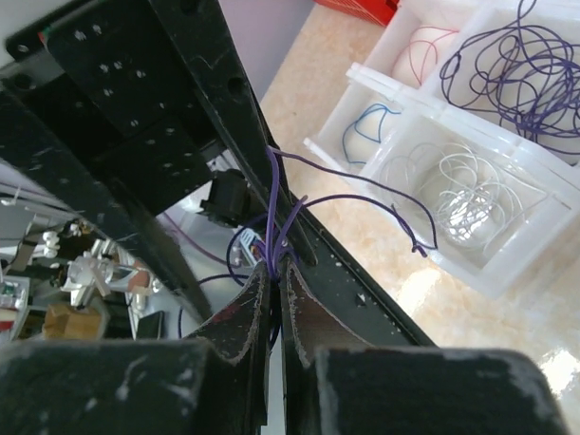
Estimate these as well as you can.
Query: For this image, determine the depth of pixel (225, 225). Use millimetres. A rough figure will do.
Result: 623
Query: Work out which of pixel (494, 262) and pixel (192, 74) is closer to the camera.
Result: pixel (192, 74)
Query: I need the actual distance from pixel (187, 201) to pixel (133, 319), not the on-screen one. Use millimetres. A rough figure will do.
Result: 655
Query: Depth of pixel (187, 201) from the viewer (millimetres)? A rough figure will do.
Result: 564
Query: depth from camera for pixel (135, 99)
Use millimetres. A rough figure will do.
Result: 147
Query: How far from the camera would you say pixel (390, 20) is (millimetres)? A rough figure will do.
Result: 552
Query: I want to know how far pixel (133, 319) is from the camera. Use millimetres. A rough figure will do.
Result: 1057
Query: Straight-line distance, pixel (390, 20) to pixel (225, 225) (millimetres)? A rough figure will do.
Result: 408
